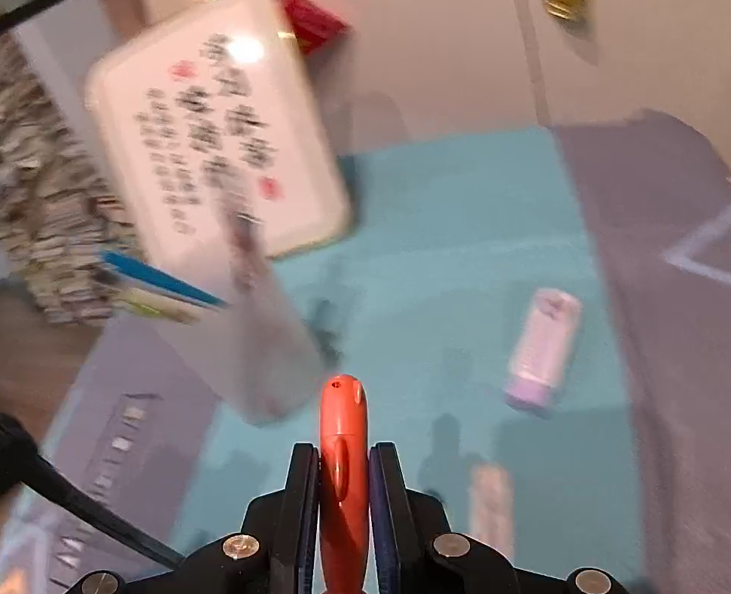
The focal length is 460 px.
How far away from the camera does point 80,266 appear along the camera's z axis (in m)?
1.21

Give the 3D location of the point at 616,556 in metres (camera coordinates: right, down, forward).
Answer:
(0.113, 0.111, 0.159)

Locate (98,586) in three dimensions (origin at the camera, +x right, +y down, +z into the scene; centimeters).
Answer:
(-4.4, 4.7, 5.6)

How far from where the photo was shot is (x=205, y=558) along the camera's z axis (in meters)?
0.07

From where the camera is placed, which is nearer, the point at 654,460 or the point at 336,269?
the point at 654,460

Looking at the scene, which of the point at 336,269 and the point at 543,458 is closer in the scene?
the point at 543,458

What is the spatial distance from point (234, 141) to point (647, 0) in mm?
527

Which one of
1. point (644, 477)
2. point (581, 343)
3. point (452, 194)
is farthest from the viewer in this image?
point (452, 194)

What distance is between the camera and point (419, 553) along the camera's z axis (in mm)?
73

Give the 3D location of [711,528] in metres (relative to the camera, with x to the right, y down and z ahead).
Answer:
(0.161, 0.100, 0.148)

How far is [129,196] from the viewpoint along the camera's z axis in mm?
384

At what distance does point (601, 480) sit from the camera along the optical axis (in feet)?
0.61

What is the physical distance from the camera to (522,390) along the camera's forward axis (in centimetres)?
22.5

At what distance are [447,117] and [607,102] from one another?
9.14 inches

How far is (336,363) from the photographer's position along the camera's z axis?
29.4 cm

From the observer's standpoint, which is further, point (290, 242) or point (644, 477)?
point (290, 242)

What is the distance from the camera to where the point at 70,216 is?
1056 mm

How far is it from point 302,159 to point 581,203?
0.23 meters

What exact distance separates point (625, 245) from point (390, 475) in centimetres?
26.7

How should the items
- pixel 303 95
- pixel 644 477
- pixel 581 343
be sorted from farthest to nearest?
1. pixel 303 95
2. pixel 581 343
3. pixel 644 477

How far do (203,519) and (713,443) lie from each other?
283mm

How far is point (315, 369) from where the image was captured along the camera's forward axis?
0.903 feet

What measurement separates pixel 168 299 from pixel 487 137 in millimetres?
353
